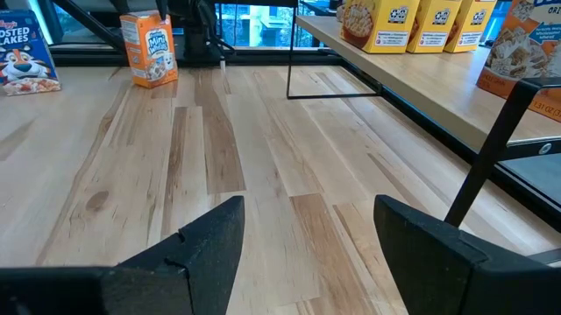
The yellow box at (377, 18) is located 0.233 meters from the end effector's fingertips.
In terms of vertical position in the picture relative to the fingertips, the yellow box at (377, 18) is further up.
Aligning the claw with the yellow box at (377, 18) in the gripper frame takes 0.076 meters to the right and 0.085 meters up.
